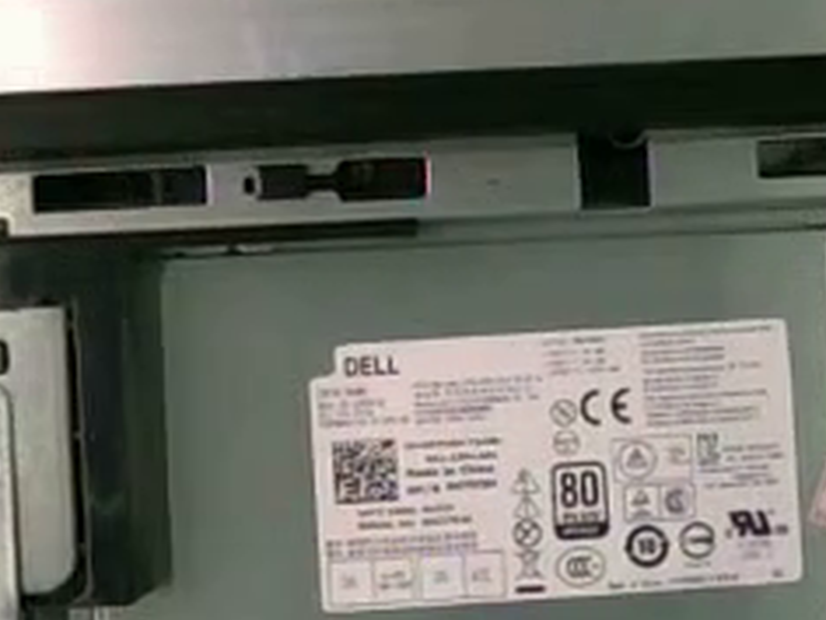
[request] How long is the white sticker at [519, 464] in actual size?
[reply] About 76 millimetres, I think.
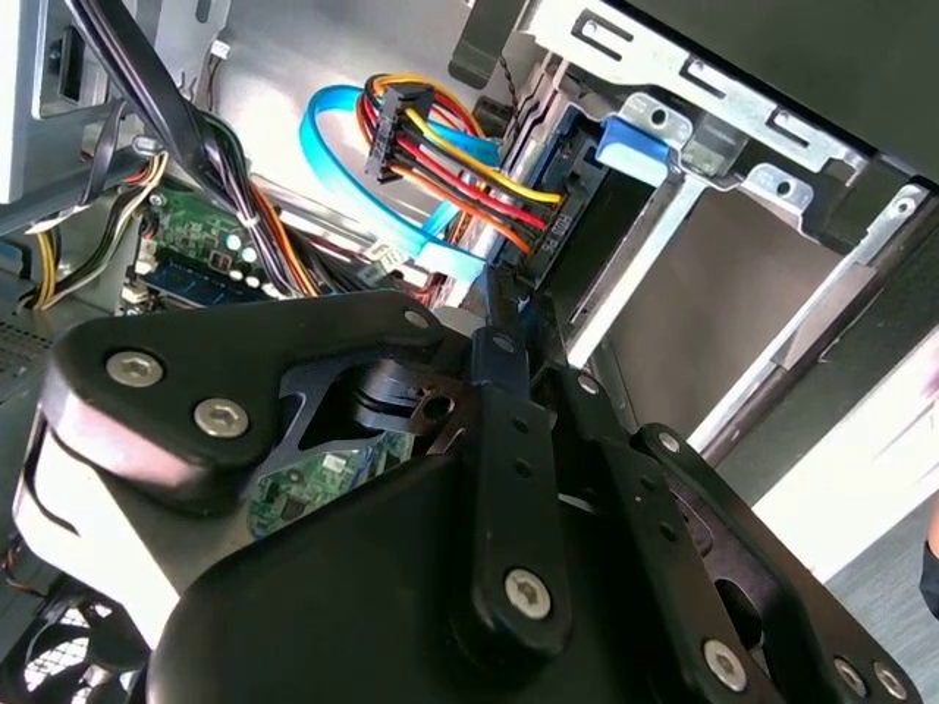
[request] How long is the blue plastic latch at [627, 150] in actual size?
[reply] About 16 millimetres, I think.
